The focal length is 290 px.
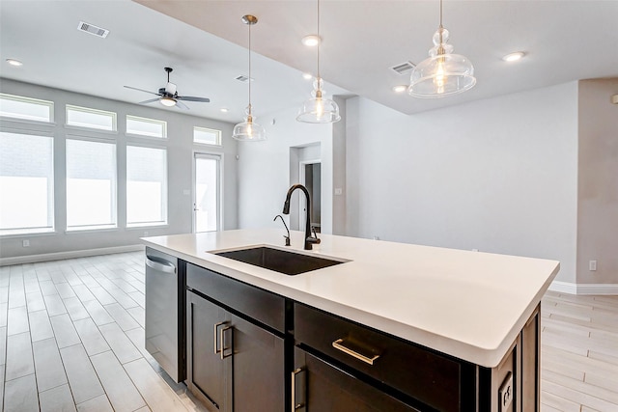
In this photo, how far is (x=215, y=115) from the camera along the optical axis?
23.5 ft

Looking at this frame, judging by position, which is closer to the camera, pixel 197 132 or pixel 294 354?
pixel 294 354

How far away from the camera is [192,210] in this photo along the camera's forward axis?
24.0 ft

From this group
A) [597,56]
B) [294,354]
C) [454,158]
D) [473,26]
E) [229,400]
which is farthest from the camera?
[454,158]

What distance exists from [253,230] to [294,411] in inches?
74.4

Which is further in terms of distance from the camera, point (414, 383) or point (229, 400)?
point (229, 400)

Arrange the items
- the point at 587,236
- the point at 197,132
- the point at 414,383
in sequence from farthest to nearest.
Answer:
the point at 197,132 > the point at 587,236 > the point at 414,383

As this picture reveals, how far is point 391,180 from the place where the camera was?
5242 millimetres

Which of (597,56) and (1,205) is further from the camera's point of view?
(1,205)

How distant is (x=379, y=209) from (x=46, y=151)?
6.22 m

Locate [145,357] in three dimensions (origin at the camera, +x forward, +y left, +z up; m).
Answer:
(2.28, 1.27, -1.18)

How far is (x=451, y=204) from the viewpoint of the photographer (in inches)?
180

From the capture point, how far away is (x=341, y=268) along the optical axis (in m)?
1.30

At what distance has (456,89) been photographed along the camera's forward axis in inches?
80.0

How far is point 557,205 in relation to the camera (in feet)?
12.3

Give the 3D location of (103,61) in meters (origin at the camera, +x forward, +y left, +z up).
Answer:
(4.27, 2.99, 2.11)

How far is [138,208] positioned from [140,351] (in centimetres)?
494

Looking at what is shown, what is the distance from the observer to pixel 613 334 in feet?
8.59

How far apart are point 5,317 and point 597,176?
686cm

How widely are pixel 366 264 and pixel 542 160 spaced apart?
12.5 ft

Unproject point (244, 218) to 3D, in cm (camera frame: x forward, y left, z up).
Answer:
(787, 172, -34)

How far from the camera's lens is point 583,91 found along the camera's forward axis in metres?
3.59

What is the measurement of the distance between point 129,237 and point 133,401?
17.5 feet
